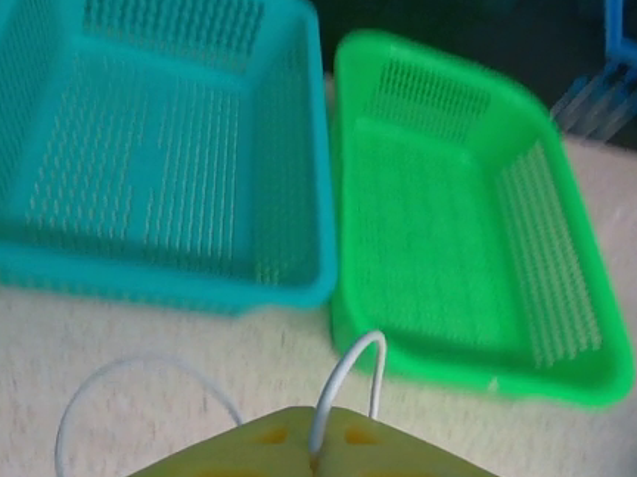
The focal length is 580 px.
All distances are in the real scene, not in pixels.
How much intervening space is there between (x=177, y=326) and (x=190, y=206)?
4.57 inches

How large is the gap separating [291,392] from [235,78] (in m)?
0.338

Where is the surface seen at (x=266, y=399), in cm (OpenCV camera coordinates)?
(-4.0, 12.2, 43.8)

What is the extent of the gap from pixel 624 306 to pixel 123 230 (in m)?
0.556

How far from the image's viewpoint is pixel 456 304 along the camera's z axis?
1.838 feet

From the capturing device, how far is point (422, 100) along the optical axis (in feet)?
2.121

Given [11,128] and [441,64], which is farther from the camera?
[441,64]

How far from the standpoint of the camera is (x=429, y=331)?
529 mm

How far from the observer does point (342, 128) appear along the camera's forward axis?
1.610 feet

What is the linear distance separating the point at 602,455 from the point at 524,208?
251 mm

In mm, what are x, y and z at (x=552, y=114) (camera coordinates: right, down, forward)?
(321, -171, 788)

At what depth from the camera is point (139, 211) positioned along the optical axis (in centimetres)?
48.4

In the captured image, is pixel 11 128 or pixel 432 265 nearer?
pixel 11 128

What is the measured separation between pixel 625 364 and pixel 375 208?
0.864 ft

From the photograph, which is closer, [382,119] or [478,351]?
[478,351]

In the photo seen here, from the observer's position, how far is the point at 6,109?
1.379 ft

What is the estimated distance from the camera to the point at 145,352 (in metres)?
0.421

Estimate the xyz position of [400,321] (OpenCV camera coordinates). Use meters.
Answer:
(0.074, 0.075, 0.523)

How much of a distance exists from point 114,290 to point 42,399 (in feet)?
0.282

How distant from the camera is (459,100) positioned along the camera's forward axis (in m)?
0.649

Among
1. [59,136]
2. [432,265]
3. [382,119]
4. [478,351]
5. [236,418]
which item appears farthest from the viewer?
[382,119]

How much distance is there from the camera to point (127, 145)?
51.7 cm

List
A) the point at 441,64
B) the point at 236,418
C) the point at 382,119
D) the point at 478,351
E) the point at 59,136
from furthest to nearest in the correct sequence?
the point at 382,119 > the point at 441,64 > the point at 478,351 > the point at 59,136 > the point at 236,418
